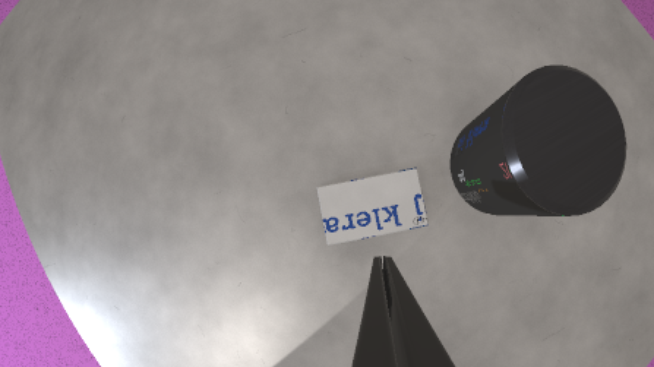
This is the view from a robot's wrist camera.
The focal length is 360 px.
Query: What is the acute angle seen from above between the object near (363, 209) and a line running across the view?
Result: 10°.
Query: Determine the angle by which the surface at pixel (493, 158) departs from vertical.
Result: 0°.
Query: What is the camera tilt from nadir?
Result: 7°.
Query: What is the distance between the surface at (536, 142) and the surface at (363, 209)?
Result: 0.129m.
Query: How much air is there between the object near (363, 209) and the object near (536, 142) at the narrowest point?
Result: 0.024m.
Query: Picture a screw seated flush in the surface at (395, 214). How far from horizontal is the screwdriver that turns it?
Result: 90°.
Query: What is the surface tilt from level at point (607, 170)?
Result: 0°.
